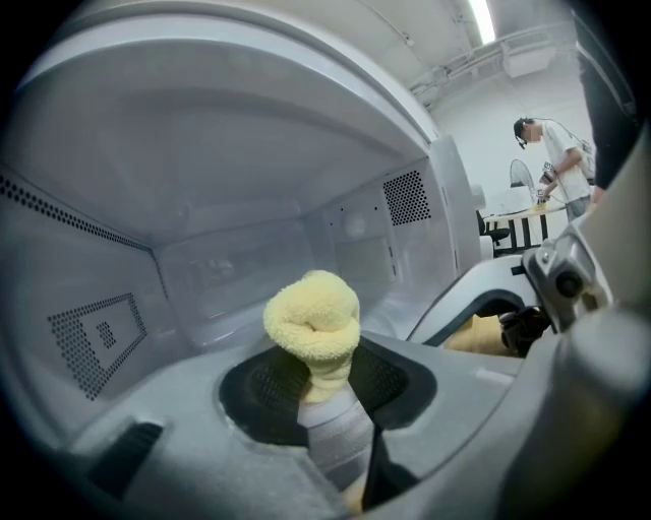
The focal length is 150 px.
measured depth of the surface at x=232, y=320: 0.238 meters.
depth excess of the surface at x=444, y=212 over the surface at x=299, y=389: 0.053 meters.
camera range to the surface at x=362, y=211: 0.212 meters.
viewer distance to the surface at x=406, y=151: 0.114 meters.
